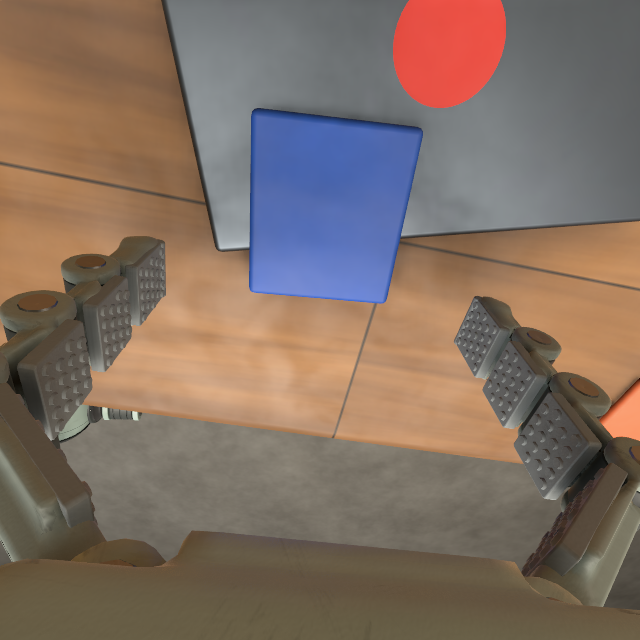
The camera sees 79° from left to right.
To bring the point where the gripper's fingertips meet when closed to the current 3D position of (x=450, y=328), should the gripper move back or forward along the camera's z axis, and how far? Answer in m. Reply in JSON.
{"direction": "forward", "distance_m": 0.040}

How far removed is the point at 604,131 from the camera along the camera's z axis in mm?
139

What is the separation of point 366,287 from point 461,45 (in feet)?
0.289

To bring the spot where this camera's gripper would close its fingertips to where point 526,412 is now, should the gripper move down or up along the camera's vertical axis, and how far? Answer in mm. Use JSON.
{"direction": "down", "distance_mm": 38}

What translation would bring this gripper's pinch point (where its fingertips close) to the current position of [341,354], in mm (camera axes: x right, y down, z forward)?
(11, 28, 47)

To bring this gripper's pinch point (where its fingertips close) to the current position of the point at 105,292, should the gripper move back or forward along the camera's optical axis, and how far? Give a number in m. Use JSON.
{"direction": "back", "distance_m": 0.047}

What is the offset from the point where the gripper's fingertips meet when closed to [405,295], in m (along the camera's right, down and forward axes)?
(0.039, -0.001, 0.031)

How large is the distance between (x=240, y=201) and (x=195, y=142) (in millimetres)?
25

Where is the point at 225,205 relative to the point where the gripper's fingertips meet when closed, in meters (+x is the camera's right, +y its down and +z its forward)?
(-0.037, -0.034, 0.001)

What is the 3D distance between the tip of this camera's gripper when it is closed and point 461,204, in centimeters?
6.5

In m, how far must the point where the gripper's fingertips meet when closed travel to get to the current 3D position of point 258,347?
0.059

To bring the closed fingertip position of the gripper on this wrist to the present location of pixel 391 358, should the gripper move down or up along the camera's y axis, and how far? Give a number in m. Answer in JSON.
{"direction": "down", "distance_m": 0.030}

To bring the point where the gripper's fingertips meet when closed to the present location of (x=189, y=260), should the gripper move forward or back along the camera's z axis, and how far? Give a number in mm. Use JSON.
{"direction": "forward", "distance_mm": 20}

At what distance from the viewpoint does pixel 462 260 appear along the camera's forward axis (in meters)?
0.172

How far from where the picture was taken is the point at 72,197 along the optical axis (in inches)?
6.12

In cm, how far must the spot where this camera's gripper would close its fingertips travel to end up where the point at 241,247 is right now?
3.9

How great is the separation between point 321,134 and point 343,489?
165.5 centimetres

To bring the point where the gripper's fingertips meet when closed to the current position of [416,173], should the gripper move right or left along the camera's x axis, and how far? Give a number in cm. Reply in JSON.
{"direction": "right", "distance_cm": 3.6}

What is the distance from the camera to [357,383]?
0.206 meters

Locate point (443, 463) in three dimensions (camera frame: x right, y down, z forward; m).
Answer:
(0.487, 0.566, 1.525)
